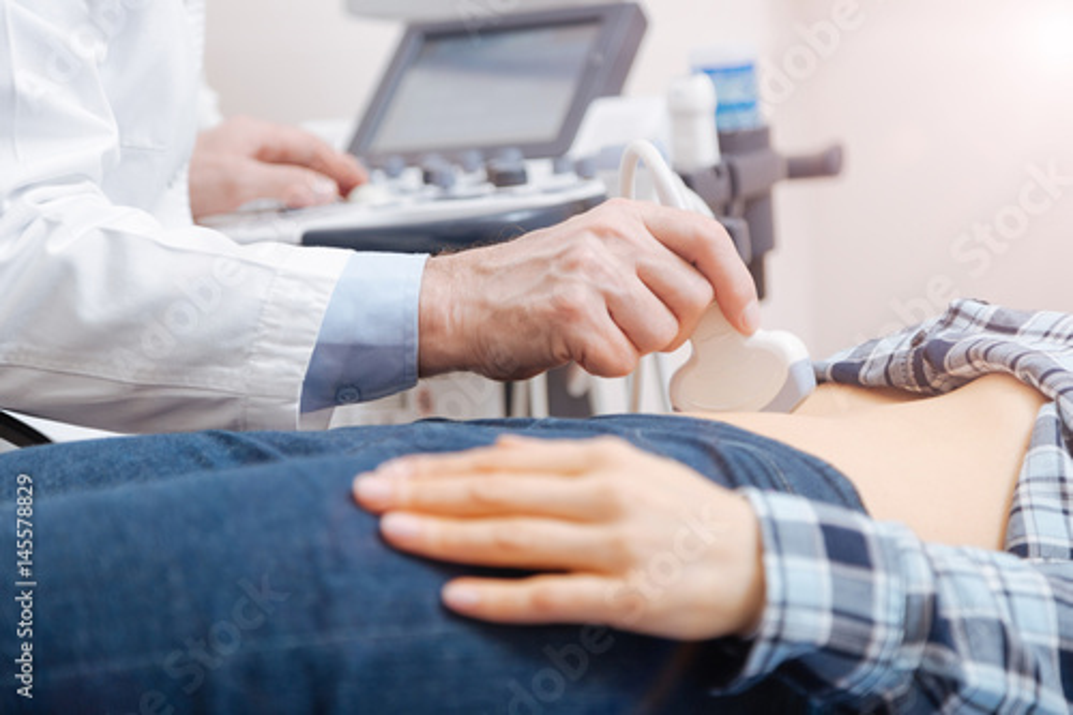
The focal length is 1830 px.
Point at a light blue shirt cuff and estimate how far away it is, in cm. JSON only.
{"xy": [368, 333], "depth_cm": 117.2}
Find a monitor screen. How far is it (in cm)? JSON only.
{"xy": [488, 89], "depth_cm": 182.5}
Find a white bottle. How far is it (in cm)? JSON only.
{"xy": [694, 123], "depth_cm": 158.5}
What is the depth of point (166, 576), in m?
0.846
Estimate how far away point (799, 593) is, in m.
0.851
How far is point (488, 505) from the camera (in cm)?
85.8
